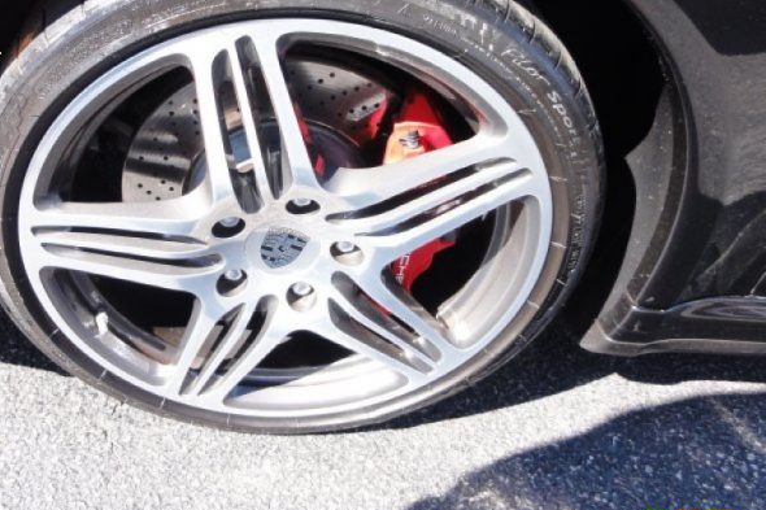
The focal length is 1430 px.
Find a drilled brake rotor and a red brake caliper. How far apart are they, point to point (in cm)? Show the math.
Drilled brake rotor: at (309, 90), depth ~ 147.7 cm
Red brake caliper: at (408, 145), depth ~ 147.2 cm
Difference in the image plane ~ 11.7 cm
Depth difference = 147.7 - 147.2 = 0.5 cm
Distance = sqrt(difference in the image plane**2 + depth difference**2) = sqrt(11.7**2 + 0.5**2) = 11.7 cm
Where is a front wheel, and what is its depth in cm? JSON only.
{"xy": [288, 186], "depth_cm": 139.2}
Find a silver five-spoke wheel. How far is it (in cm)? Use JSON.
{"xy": [283, 229], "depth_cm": 142.1}
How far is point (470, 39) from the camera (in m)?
1.311
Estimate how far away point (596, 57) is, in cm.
144.8
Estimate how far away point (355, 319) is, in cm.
151.6
